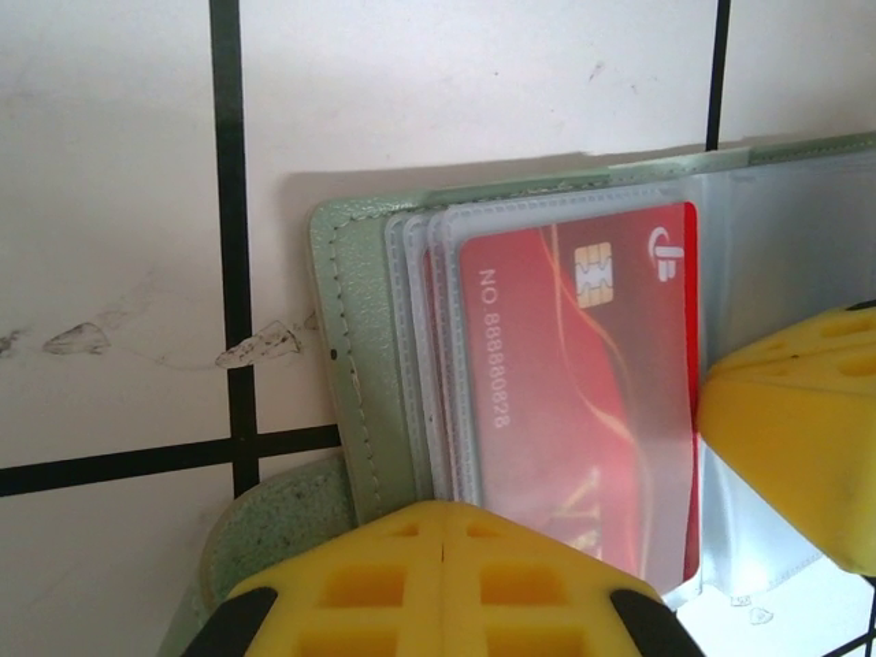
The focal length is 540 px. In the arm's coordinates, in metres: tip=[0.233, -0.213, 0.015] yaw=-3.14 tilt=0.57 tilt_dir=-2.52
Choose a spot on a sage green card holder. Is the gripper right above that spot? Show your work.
Sage green card holder: at (786, 211)
Where the gripper would land: (425, 511)
Gap right in the picture ≈ 0.089 m
Gap up in the picture ≈ 0.057 m
Picture right, in the arm's axes = (cos(yaw), sin(yaw)) = (cos(-3.14), sin(-3.14)) = (-1.000, -0.002)
Picture up, in the arm's axes = (-sin(yaw), cos(yaw)) = (0.002, -1.000)
Move = gap right × picture right + gap up × picture up = 0.089 × (-1.000, -0.002) + 0.057 × (0.002, -1.000) = (-0.089, -0.057) m
Goal = tip + move = (0.233, -0.213) + (-0.089, -0.057) = (0.144, -0.270) m
Distance to move = √((-0.089)² + (-0.057)²) = 0.106 m
Lined up (within 0.02 m)? 0.106 ≥ 0.02, so no
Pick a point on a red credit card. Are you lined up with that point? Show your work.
Red credit card: at (582, 322)
Where the gripper would land: (425, 511)
Gap right in the picture ≈ 0.027 m
Gap up in the picture ≈ 0.035 m
Picture right, in the arm's axes = (cos(yaw), sin(yaw)) = (cos(-3.14), sin(-3.14)) = (-1.000, -0.002)
Picture up, in the arm's axes = (-sin(yaw), cos(yaw)) = (0.002, -1.000)
Move = gap right × picture right + gap up × picture up = 0.027 × (-1.000, -0.002) + 0.035 × (0.002, -1.000) = (-0.027, -0.035) m
Goal = tip + move = (0.233, -0.213) + (-0.027, -0.035) = (0.206, -0.248) m
Distance to move = √((-0.027)² + (-0.035)²) = 0.044 m
Lined up (within 0.02 m)? 0.044 ≥ 0.02, so no
